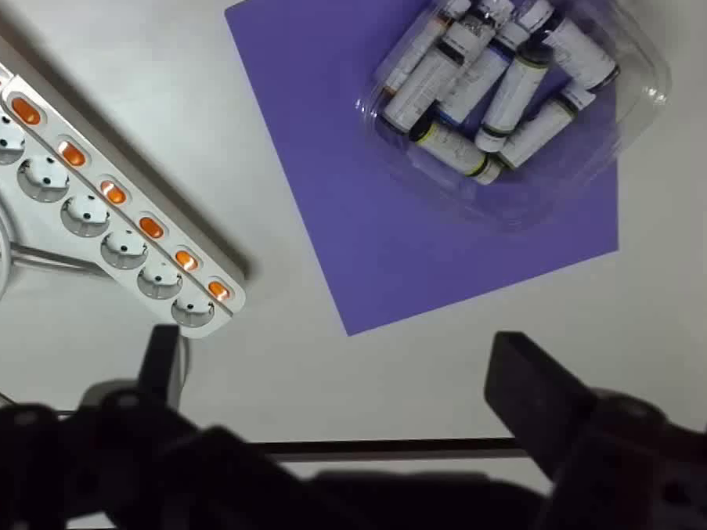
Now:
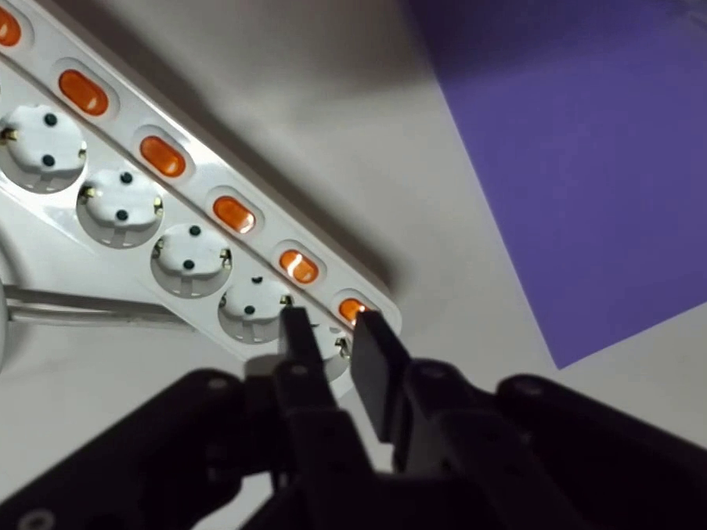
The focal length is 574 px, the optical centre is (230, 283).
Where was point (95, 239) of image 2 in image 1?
[69, 230]
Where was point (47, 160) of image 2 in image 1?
[46, 180]
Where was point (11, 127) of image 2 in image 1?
[28, 160]
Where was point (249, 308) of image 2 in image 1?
[158, 277]
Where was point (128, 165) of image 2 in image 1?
[93, 193]
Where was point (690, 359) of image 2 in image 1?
[429, 340]
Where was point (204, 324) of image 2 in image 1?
[128, 285]
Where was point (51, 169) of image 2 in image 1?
[47, 185]
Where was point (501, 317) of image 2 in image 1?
[315, 300]
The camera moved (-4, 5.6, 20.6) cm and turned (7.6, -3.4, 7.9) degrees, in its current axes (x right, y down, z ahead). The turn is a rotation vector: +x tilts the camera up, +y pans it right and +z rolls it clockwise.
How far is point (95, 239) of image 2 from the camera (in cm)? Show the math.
Match in image 1: (69, 230)
Lens distortion: small
With the camera's turn undone = (69, 230) rotated by (-7.6, 3.4, -7.9) degrees = (105, 326)
Disparity in y = 326 − 239 = 87 px
Pixels from centre = 326 − 283 = 43 px
Depth = (focal length × move down − pixels from centre × move ahead) / disparity = (574 × 5.6 − 43 × 20.6) / 87 = (3214.4 − 885.8) / 87 = 2328.6 / 87 = 26.8 cm
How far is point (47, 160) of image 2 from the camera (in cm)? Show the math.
Match in image 1: (46, 180)
Lens distortion: small
With the camera's turn undone = (46, 180) rotated by (-7.6, 3.4, -7.9) degrees = (78, 281)
Disparity in y = 281 − 160 = 121 px
Pixels from centre = 281 − 283 = -2 px
Depth = (focal length × move down − pixels from centre × move ahead) / disparity = (574 × 5.6 − (-2) × 20.6) / 121 = (3214.4 − (-41.2)) / 121 = 3255.6 / 121 = 26.9 cm
